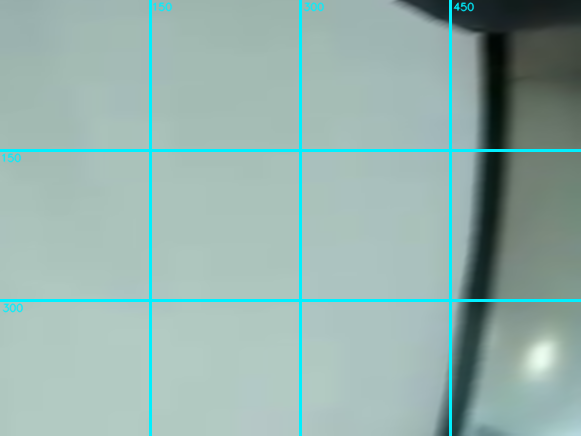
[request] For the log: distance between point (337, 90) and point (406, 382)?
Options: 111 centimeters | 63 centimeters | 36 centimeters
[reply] 63 centimeters
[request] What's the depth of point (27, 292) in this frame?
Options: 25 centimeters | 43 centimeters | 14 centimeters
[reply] 43 centimeters
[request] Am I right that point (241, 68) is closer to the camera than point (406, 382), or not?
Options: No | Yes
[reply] Yes
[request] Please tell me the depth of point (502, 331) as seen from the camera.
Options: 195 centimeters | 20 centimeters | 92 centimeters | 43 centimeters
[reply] 92 centimeters
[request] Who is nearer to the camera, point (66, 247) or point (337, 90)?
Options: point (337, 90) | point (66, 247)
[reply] point (66, 247)
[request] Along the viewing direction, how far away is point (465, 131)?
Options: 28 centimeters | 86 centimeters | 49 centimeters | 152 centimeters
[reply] 86 centimeters
